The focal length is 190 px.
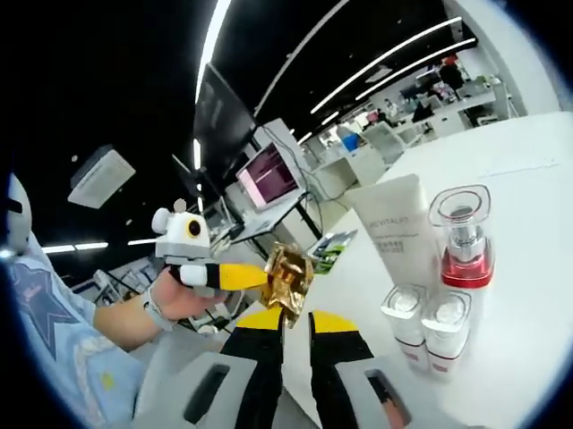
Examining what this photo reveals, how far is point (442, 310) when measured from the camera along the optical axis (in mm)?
75

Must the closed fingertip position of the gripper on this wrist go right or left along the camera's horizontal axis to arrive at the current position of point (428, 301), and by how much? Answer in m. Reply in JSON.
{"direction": "right", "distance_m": 0.067}

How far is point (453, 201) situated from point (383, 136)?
2001mm

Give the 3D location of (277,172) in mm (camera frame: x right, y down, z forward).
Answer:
(-90, -213, 768)

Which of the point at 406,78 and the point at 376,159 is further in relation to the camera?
the point at 406,78

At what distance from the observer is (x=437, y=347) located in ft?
0.245

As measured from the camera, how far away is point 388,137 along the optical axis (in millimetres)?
1643

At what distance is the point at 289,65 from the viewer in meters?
2.423

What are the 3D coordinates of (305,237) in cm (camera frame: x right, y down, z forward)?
(7.9, 14.8, 210.3)

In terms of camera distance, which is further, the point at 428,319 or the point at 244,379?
the point at 428,319

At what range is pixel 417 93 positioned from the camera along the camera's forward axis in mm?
2958

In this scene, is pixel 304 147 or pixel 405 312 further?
pixel 304 147

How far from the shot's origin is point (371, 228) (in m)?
0.132

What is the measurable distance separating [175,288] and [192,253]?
54 mm

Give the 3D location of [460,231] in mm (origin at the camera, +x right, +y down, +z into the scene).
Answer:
(85, 4, 73)

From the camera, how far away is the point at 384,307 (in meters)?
0.106

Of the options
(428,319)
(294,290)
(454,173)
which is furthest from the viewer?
(454,173)

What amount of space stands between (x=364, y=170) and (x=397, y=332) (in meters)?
2.936

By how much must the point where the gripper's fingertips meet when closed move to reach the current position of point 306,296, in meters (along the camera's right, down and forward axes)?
(0.005, 0.097, 0.250)

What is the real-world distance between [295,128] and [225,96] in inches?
188.88

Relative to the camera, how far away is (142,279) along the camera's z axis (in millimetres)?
3491

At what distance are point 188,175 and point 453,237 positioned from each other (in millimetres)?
1713

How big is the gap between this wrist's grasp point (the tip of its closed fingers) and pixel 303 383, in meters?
0.172

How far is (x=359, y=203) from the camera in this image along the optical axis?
12.8 centimetres

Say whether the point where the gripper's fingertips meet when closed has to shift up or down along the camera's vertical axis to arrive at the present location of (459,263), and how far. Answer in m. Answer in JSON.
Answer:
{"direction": "up", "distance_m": 0.032}

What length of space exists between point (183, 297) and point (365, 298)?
0.271m

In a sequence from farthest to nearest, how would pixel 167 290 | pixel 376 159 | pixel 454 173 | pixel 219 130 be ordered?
pixel 376 159
pixel 219 130
pixel 454 173
pixel 167 290
